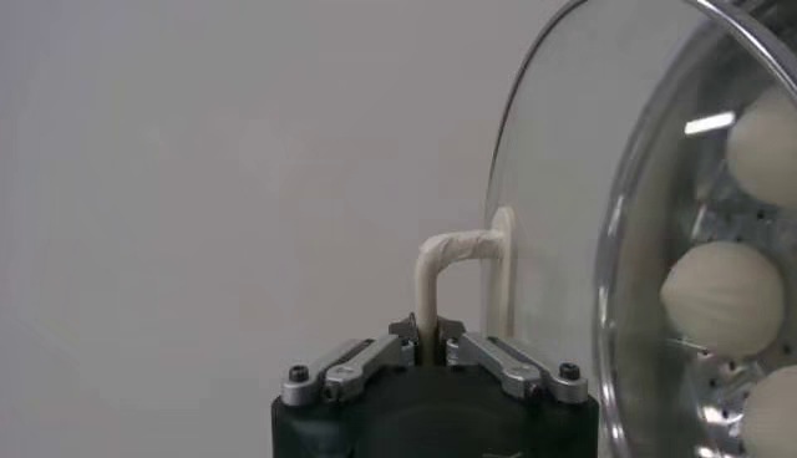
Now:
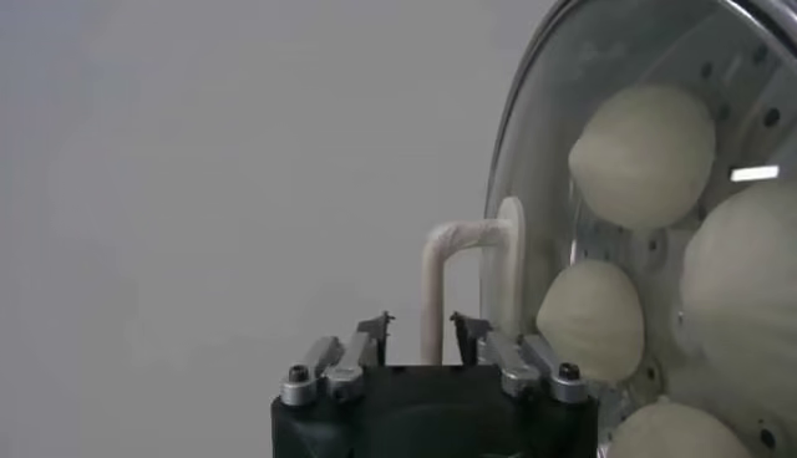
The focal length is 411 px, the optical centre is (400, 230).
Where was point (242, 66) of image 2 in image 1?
[378, 46]
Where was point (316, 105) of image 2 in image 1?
[442, 86]
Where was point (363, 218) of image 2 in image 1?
[472, 195]
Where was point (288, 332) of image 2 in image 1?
[389, 293]
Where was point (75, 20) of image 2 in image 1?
out of view
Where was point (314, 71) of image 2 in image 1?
[443, 55]
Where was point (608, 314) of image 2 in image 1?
[747, 285]
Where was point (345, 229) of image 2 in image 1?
[454, 203]
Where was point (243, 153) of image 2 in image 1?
[370, 124]
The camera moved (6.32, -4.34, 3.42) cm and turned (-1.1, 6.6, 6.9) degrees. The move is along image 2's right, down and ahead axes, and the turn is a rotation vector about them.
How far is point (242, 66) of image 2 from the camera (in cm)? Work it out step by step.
Same point in image 1: (378, 46)
Lens distortion: small
With the camera's turn undone = (378, 46) rotated by (1.1, -6.6, -6.9) degrees = (307, 40)
Parallax in x = 307 - 242 = 65 px
Pixels from centre = 307 - 400 = -93 px
Depth = (focal length * move right - pixels from centre * move ahead) / parallax = (411 * 6.32 - (-93) * 3.42) / 65 = (2597.52 - (-318.06)) / 65 = 2915.58 / 65 = 44.9 cm
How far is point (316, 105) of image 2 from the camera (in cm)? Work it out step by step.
Same point in image 1: (442, 86)
Lens distortion: small
With the camera's turn undone = (442, 86) rotated by (1.1, -6.6, -6.9) degrees = (377, 76)
Parallax in x = 377 - 316 = 61 px
Pixels from centre = 377 - 400 = -23 px
Depth = (focal length * move right - pixels from centre * move ahead) / parallax = (411 * 6.32 - (-23) * 3.42) / 61 = (2597.52 - (-78.66)) / 61 = 2676.18 / 61 = 43.9 cm
